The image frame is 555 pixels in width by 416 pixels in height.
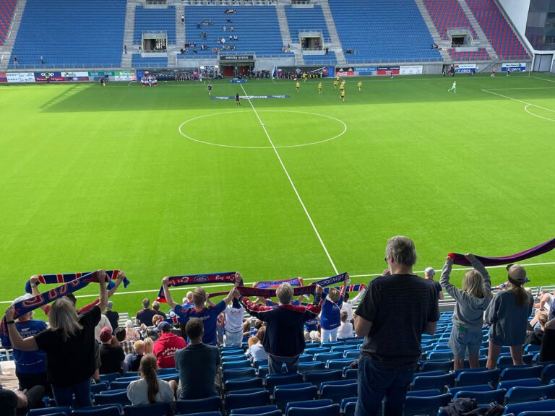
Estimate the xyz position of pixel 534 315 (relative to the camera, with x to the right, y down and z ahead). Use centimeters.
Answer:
(628, 262, 1244)

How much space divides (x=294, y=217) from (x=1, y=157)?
1821 centimetres

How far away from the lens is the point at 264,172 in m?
26.5

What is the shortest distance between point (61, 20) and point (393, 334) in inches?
2787

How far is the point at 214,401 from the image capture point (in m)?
6.37

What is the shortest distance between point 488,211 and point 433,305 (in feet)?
59.6

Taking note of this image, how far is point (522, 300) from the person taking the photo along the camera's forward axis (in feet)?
23.7

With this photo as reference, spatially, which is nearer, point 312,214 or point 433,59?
point 312,214

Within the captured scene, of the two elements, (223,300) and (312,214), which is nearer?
(223,300)

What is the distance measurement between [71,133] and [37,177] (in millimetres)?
8953

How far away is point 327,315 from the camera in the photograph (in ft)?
37.2

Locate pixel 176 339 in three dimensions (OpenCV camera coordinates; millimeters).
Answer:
(-1771, 2317, 8938)

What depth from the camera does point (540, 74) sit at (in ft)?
204

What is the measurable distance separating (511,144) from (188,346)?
1154 inches

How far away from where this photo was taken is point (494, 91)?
49875mm

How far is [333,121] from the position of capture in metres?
37.2

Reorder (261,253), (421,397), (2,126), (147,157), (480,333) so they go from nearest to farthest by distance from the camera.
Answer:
(421,397)
(480,333)
(261,253)
(147,157)
(2,126)

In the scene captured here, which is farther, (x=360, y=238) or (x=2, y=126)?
(x=2, y=126)

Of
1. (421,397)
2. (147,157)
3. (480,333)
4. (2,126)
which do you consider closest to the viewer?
(421,397)

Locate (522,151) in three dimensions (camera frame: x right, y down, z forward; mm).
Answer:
(14207, -3295, 29547)

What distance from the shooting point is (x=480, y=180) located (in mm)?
24922

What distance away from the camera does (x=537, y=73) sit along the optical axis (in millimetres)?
63719

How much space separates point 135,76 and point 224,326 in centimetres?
5399
